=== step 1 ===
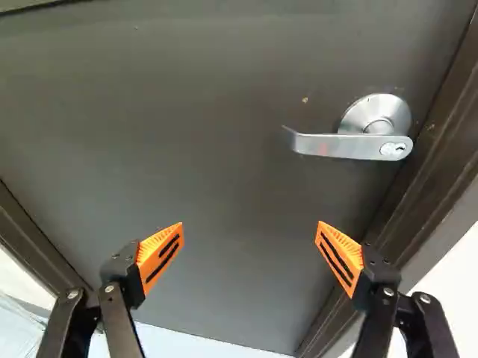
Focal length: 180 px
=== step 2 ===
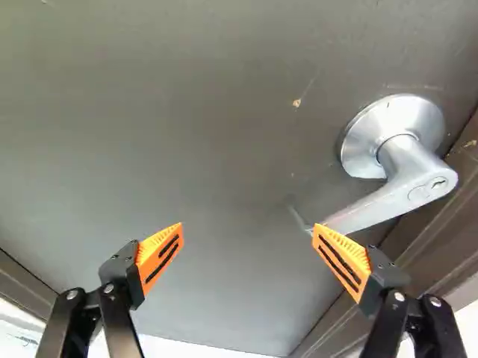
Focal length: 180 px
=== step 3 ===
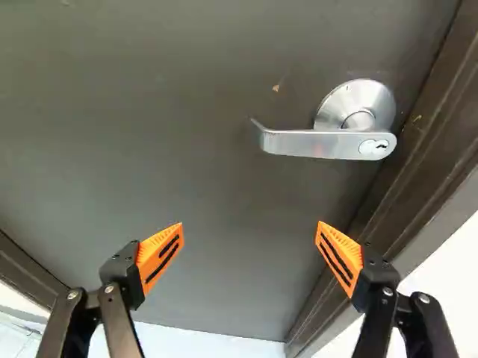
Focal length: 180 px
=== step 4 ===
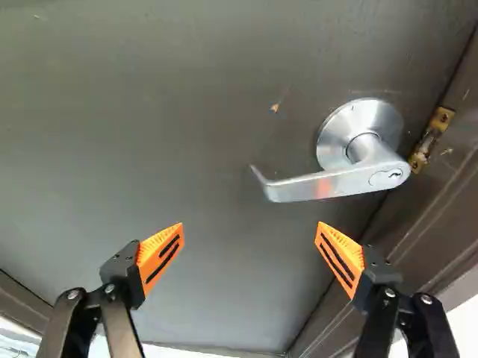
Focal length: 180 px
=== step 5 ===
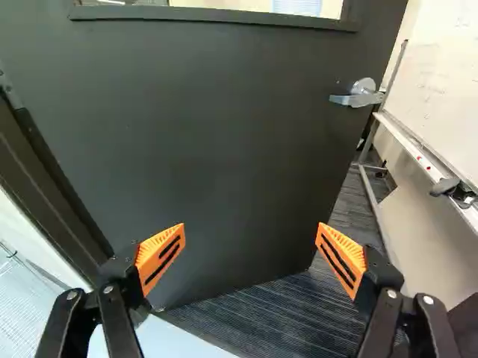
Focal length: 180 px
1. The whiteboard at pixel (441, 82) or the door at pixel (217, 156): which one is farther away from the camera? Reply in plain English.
That's the whiteboard.
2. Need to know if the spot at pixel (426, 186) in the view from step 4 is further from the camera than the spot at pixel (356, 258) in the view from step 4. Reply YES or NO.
YES.
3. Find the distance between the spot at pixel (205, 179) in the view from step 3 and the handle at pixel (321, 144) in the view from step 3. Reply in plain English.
Close to 19 cm.
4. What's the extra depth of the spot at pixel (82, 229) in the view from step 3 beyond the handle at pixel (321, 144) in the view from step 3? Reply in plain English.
It's 27 cm deeper.
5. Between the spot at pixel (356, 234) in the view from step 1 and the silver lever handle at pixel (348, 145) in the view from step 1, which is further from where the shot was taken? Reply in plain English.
the spot at pixel (356, 234) in the view from step 1
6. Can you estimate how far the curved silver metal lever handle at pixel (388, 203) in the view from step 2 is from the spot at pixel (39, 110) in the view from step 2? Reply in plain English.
It's about 38 cm.
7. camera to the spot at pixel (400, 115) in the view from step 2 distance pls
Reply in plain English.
The spot at pixel (400, 115) in the view from step 2 sits about 15 cm away.
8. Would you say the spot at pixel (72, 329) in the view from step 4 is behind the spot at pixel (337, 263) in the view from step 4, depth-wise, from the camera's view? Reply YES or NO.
NO.
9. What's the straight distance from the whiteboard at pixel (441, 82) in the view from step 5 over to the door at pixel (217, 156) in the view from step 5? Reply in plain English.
Close to 134 cm.
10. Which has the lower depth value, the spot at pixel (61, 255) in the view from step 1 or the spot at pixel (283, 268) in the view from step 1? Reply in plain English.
Looks like the spot at pixel (283, 268) in the view from step 1.
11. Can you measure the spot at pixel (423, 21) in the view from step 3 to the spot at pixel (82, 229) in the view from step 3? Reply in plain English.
I'd say 69 cm.
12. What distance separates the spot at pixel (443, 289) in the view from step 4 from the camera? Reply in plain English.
Depth: 17 cm.
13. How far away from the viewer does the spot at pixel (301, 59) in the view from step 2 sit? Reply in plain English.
15 cm, roughly.
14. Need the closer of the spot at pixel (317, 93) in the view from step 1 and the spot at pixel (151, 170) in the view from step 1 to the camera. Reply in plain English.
The spot at pixel (317, 93) in the view from step 1 is closer to the camera.
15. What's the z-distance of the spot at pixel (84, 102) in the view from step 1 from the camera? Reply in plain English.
The camera is 30 cm from the spot at pixel (84, 102) in the view from step 1.
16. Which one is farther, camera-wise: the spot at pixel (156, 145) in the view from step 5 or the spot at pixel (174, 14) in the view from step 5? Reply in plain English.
The spot at pixel (156, 145) in the view from step 5, by depth.
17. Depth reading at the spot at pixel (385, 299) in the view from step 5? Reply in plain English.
Its depth is about 10 cm.
